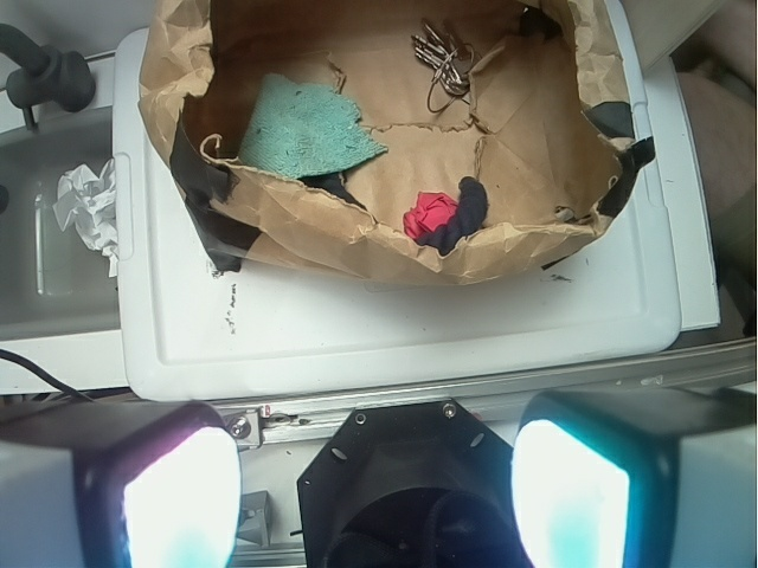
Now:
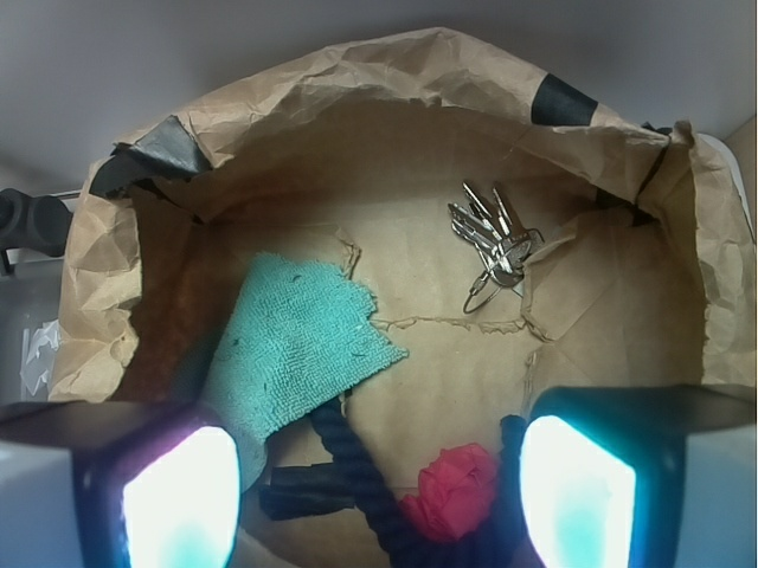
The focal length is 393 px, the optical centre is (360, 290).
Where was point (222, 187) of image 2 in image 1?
[238, 15]
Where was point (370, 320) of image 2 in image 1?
[357, 123]
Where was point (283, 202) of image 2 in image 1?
[282, 40]
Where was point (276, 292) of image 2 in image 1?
[285, 100]
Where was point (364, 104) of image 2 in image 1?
out of view
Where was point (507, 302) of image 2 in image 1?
[459, 109]
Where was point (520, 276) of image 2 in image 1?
[467, 86]
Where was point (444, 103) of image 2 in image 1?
out of view
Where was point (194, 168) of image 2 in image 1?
out of view
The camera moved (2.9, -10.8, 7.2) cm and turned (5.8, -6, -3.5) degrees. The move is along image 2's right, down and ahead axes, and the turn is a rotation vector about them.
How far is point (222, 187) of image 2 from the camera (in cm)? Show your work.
In image 1: (238, 15)
Lens distortion: too large to triangulate
Depth by eye ≈ 20.5 cm
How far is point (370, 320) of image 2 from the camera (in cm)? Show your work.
In image 1: (357, 123)
Lens distortion: small
With the camera's turn undone = (357, 123) rotated by (-5.8, 6, 3.5) degrees = (406, 169)
Parallax in y = 169 − 320 = -151 px
Pixels from centre = 169 − 290 = -121 px
Depth = (focal length × move down − pixels from centre × move ahead) ÷ parallax = (393 × (-10.8) − (-121) × 7.2) ÷ (-151) = (-4244.4 − (-871.2)) ÷ (-151) = -3373.2 ÷ (-151) = 22.3 cm
